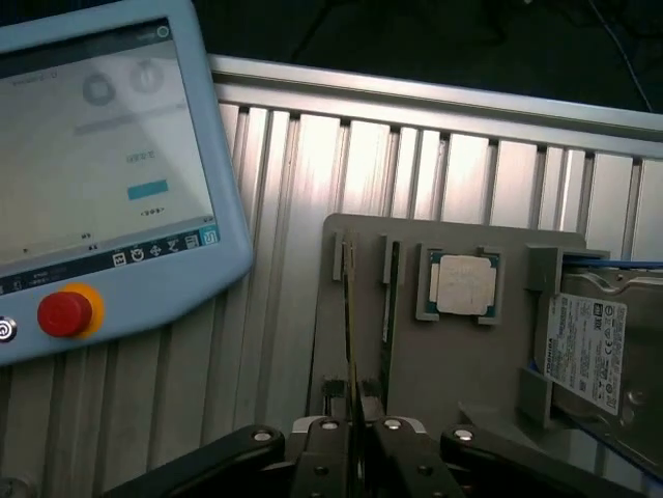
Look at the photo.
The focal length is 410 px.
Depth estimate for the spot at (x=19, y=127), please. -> Depth: 28.3 centimeters.
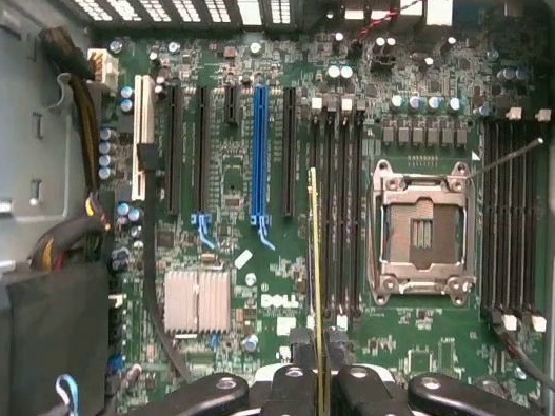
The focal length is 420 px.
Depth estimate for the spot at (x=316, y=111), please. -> Depth: 27.9 centimeters.
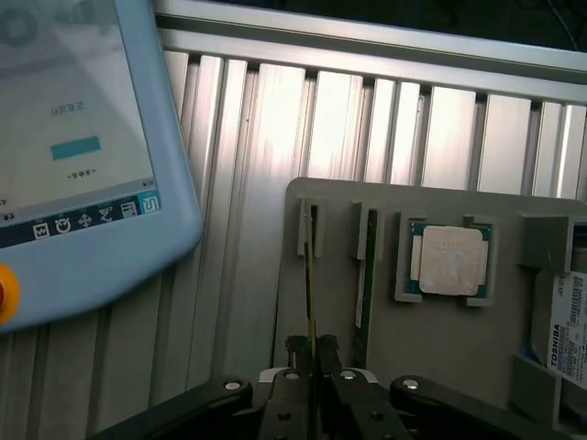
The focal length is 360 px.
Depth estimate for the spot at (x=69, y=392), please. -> Depth: 24.0 centimeters.
